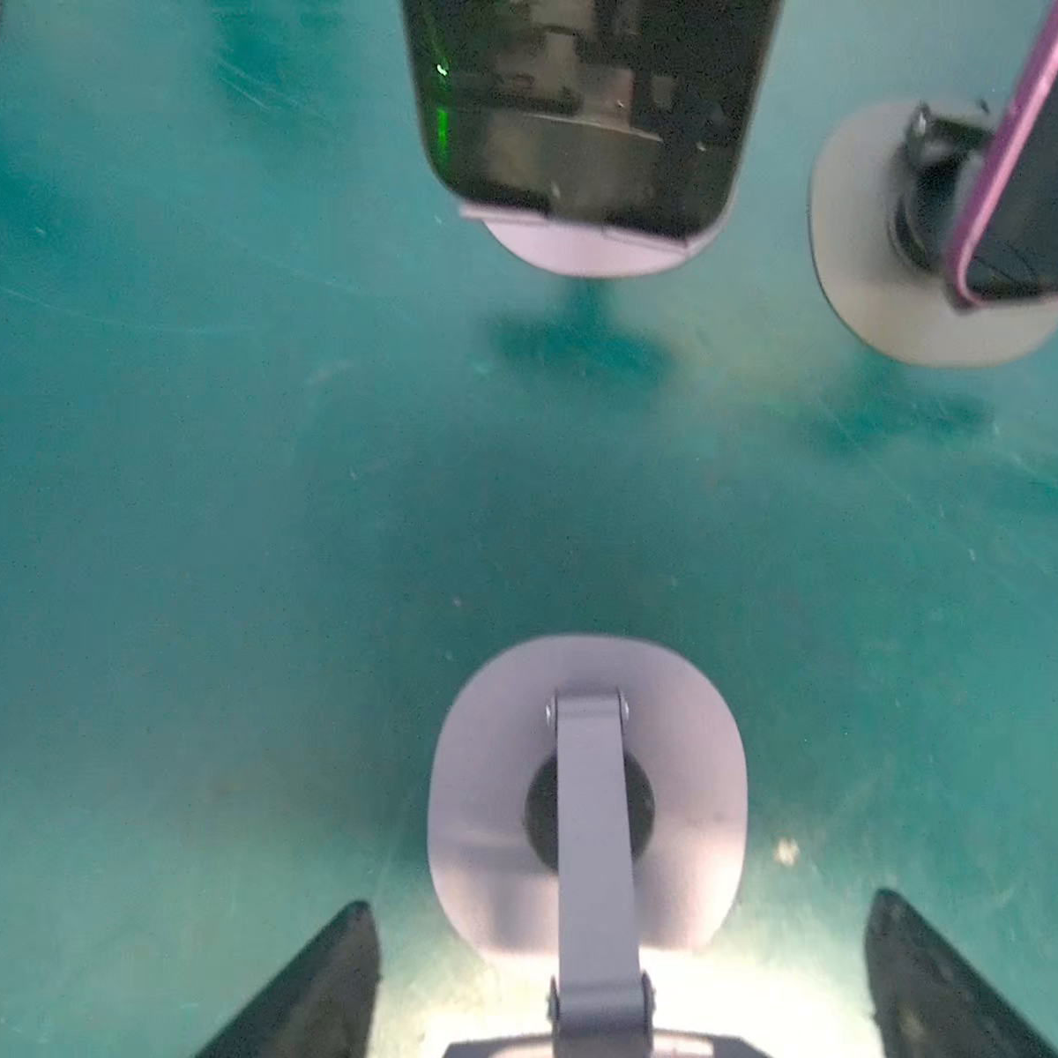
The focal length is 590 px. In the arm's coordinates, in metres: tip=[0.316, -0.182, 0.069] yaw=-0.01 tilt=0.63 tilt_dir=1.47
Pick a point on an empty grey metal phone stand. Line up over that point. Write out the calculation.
Empty grey metal phone stand: at (587, 733)
Going straight down, the gripper lands at: (602, 879)
Gap right in the image ≈ -0.002 m
Gap up in the image ≈ 0.025 m
Image right, in the arm's axes = (cos(yaw), sin(yaw)) = (cos(-0.01), sin(-0.01)) = (1.000, -0.010)
Image up, in the arm's axes = (-sin(yaw), cos(yaw)) = (0.010, 1.000)
Move = gap right × image right + gap up × image up = -0.002 × (1.000, -0.010) + 0.025 × (0.010, 1.000) = (-0.002, 0.025) m
Target = tip + move = (0.316, -0.182) + (-0.002, 0.025) = (0.314, -0.157) m
Length of the move = √((-0.002)² + 0.025²) = 0.025 m
Lined up already (within 0.02 m)? 0.025 ≥ 0.02, so no
